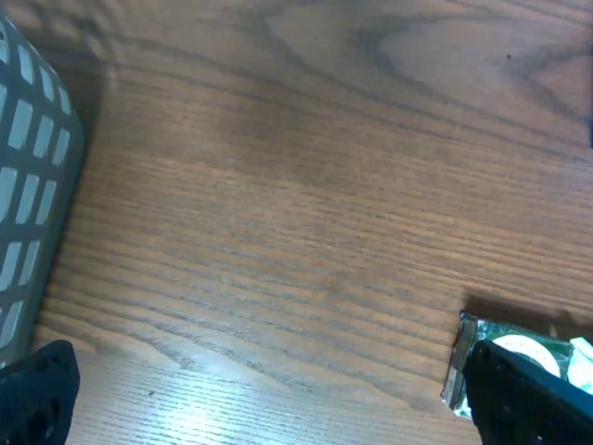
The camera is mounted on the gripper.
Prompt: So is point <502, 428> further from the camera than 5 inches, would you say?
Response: no

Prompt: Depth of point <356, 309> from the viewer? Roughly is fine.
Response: 28 centimeters

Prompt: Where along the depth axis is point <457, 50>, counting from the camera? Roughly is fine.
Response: 30 centimeters

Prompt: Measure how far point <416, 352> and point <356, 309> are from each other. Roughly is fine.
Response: 5 centimeters

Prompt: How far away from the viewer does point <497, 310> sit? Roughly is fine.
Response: 29 centimeters

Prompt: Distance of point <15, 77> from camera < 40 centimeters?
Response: yes

